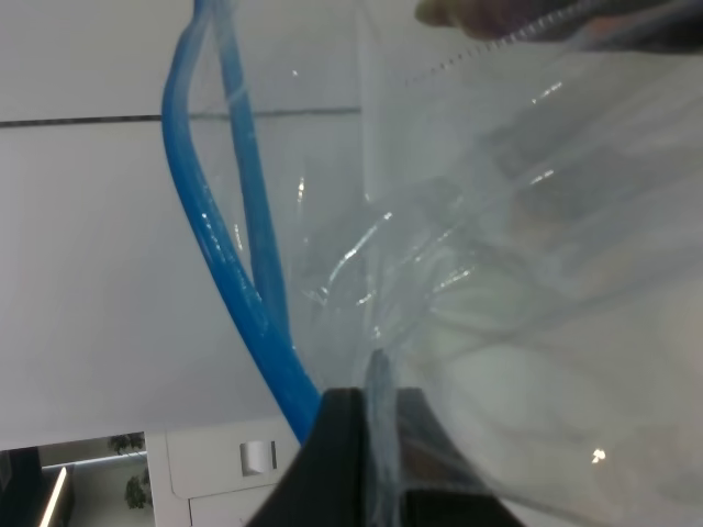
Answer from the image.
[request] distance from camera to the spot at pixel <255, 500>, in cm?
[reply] 132.0 cm.
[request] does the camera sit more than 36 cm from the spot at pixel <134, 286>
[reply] Yep.
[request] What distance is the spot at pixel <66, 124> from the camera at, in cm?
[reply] 60.9 cm.
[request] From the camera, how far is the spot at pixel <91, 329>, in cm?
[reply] 66.6 cm.
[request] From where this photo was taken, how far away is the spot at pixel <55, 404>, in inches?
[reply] 26.7 in.
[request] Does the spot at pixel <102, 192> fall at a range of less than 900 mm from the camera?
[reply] Yep.
